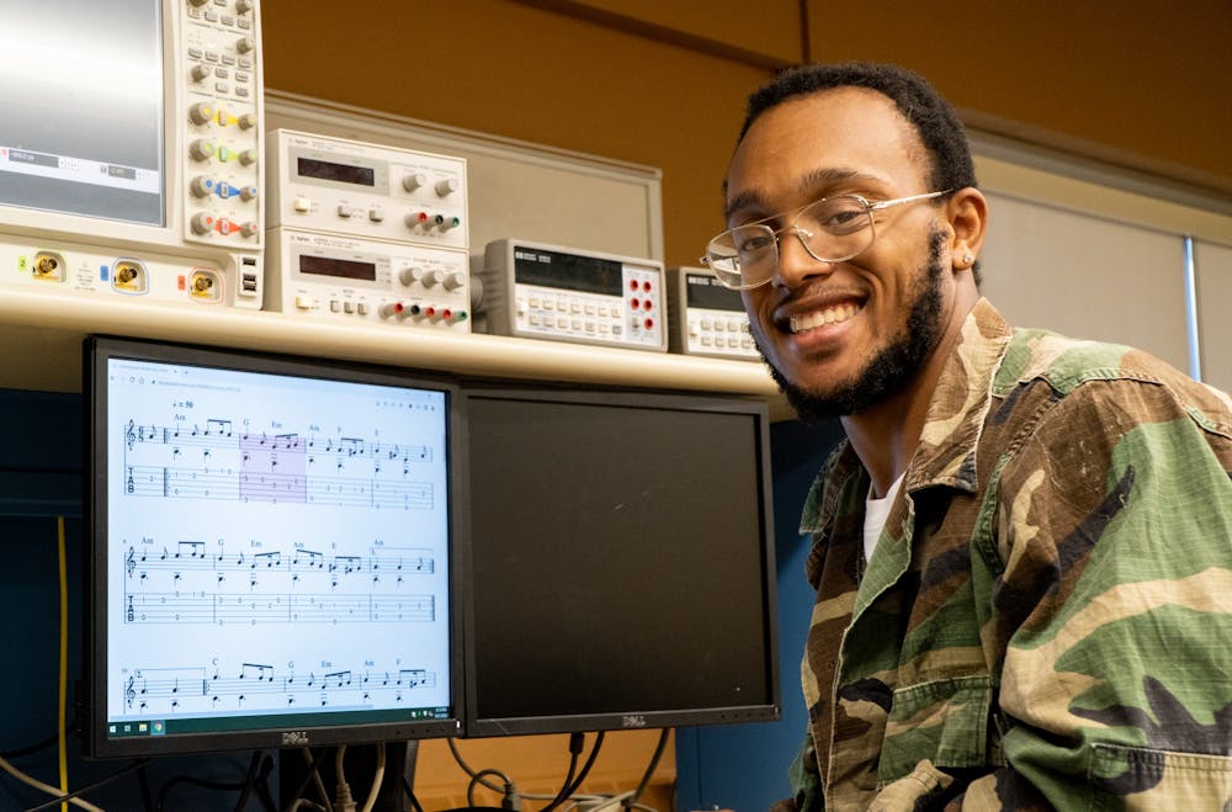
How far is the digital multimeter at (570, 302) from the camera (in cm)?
164.7
